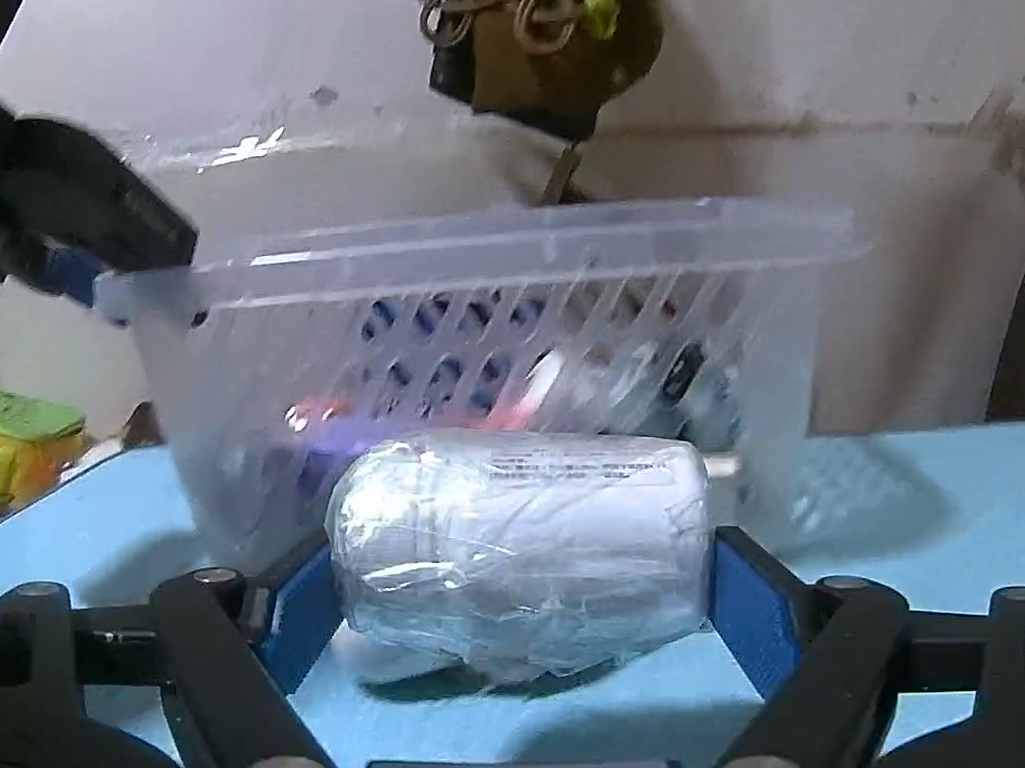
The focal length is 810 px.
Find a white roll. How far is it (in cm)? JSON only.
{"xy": [499, 551], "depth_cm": 12.0}
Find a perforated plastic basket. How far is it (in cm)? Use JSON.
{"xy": [300, 350], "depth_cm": 25.1}
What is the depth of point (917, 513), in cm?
30.0
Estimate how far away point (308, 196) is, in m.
1.051
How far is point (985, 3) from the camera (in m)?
1.086
